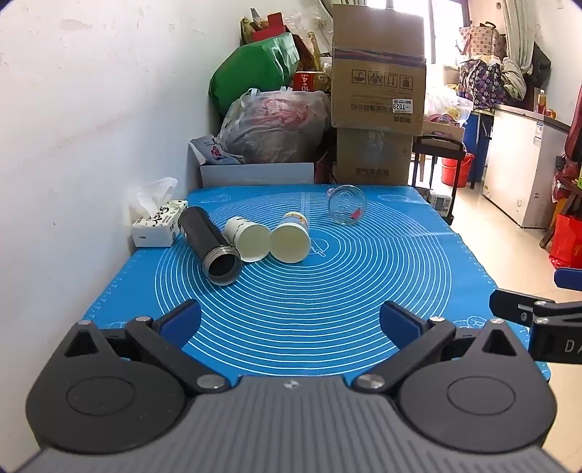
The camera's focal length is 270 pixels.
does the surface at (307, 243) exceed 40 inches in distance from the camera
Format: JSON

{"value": false}

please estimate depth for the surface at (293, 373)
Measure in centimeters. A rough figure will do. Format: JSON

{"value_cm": 28}

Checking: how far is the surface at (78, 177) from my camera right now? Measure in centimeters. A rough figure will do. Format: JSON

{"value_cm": 35}

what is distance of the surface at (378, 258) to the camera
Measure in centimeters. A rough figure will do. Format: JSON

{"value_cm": 47}

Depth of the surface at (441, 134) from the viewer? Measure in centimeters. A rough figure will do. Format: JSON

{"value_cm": 79}

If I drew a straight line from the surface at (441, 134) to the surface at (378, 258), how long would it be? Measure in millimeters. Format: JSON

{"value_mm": 618}

